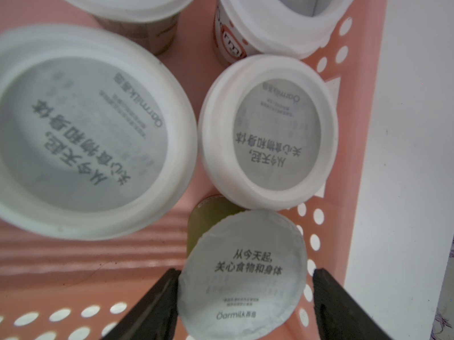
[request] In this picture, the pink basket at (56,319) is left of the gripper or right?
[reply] The answer is left.
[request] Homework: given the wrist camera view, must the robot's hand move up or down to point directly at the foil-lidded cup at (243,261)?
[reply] Up in the wrist-cam view.
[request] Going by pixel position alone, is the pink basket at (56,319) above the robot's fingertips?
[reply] No.
